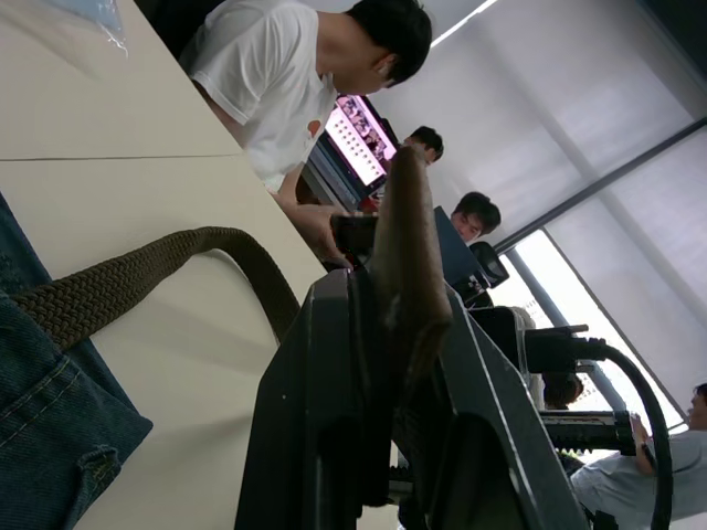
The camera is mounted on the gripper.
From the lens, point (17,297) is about 6.6 inches away.
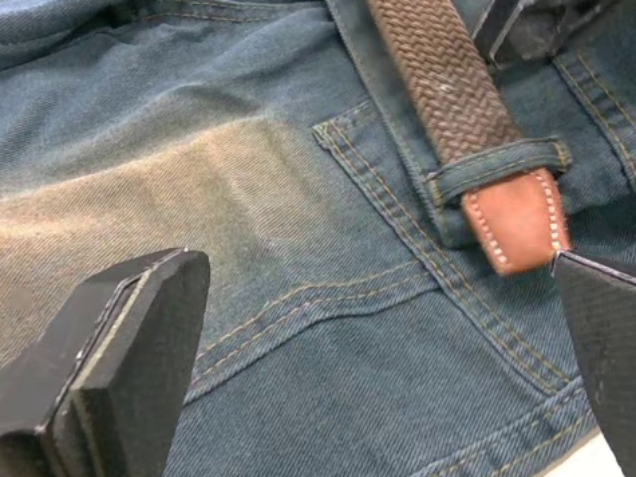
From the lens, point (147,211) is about 6.6 inches away.
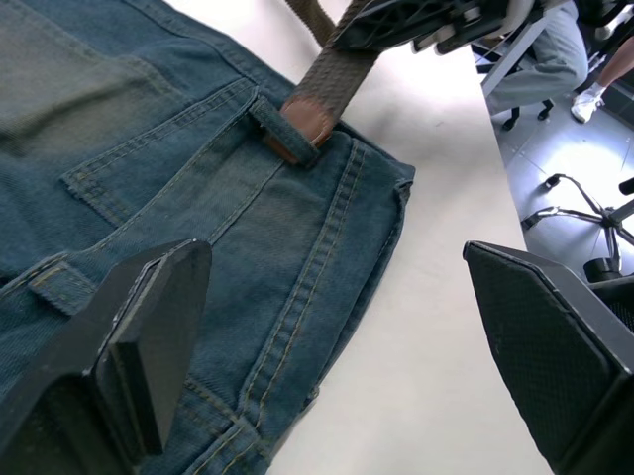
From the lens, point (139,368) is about 2.4 inches away.
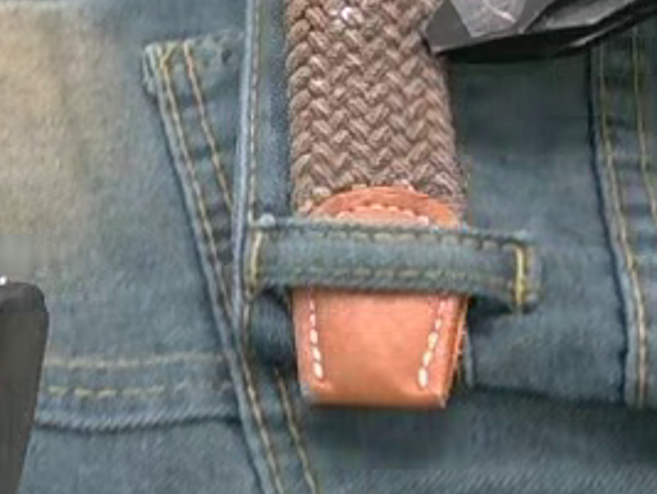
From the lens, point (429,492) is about 6.4 inches away.
